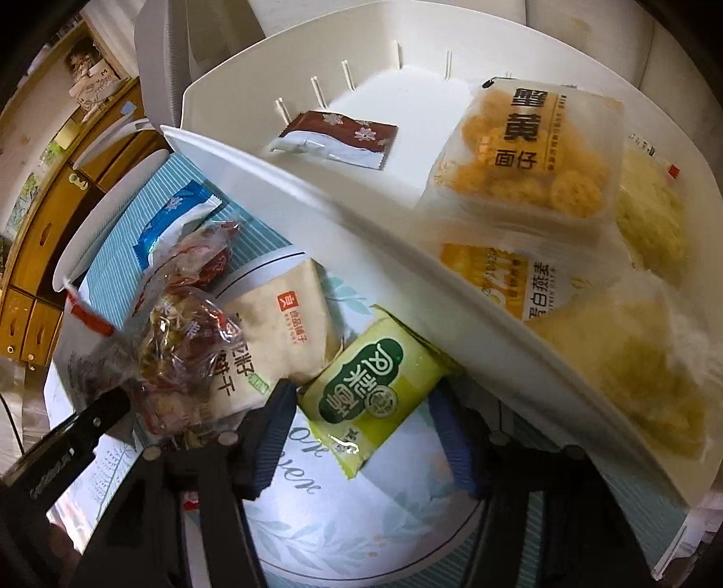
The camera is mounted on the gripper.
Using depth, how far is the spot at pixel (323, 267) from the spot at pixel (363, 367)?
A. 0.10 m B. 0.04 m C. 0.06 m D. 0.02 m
C. 0.06 m
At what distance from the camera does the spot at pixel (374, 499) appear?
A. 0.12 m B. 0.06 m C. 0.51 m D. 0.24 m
A. 0.12 m
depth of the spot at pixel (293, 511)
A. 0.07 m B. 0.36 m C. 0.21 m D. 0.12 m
D. 0.12 m
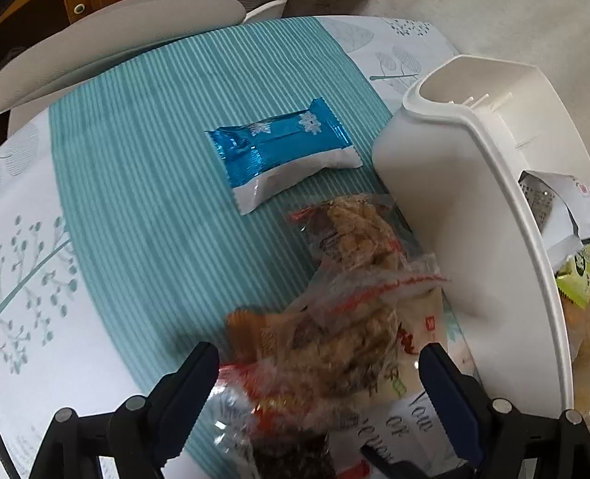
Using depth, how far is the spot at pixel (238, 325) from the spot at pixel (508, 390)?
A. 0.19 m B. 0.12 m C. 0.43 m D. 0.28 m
A. 0.19 m
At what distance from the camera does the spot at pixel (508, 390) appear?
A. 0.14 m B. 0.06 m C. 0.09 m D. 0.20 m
A. 0.14 m
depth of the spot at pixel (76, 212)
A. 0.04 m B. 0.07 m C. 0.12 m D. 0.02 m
C. 0.12 m
